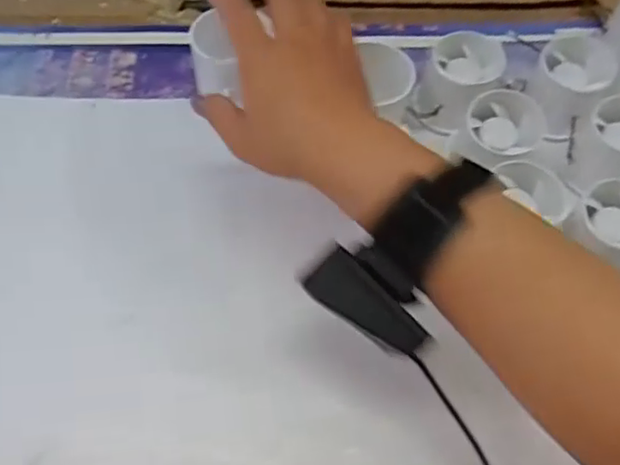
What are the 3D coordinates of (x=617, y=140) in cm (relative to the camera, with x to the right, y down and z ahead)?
(20.4, -6.1, 42.0)

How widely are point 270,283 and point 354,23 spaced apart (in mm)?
264

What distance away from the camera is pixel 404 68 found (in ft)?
1.38

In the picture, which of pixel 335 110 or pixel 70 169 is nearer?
pixel 335 110

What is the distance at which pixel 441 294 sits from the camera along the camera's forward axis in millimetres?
287

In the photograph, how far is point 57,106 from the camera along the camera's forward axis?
45.1 cm

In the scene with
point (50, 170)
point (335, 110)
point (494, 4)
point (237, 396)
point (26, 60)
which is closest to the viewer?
point (335, 110)

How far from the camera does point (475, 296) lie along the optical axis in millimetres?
276

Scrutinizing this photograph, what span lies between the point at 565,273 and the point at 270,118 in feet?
0.54

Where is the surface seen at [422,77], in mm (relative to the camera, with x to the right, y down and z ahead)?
(82, -114, 458)

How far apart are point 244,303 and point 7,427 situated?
0.16 m

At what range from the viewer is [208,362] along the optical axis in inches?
14.32

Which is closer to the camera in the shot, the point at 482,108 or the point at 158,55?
the point at 482,108

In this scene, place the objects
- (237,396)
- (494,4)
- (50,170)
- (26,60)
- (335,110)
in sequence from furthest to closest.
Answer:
1. (494,4)
2. (26,60)
3. (50,170)
4. (237,396)
5. (335,110)

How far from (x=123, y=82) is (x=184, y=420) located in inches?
10.76

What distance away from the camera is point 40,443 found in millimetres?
332

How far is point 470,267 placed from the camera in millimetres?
273

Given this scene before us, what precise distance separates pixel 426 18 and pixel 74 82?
0.988 feet

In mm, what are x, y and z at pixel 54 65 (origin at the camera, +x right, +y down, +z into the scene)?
(-210, -136, 479)

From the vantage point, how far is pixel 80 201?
0.41 metres

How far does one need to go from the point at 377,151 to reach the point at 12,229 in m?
0.26

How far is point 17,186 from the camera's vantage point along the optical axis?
40.7 centimetres

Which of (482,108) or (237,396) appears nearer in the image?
(237,396)
